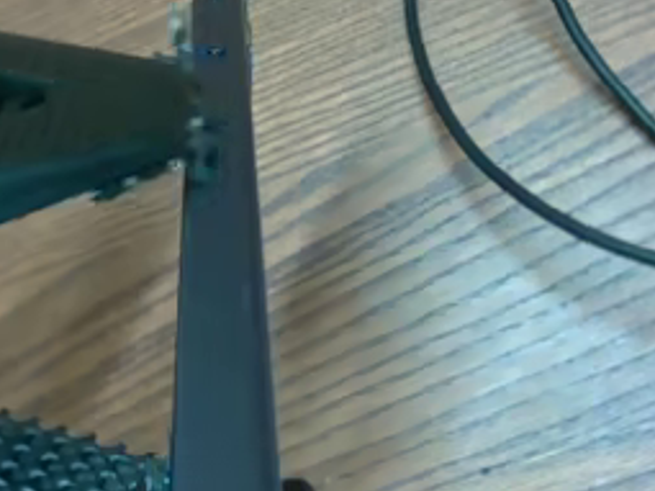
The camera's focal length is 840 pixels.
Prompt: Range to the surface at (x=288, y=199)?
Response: 30.8 centimetres

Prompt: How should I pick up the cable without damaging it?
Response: Grip it gently and lift it without pulling hard or bending it sharply.

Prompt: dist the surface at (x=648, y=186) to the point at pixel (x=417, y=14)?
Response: 10.5 centimetres

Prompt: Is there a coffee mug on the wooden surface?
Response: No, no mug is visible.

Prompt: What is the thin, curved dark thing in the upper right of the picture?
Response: A dark cable

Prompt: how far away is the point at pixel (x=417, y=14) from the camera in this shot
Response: 31.8 centimetres

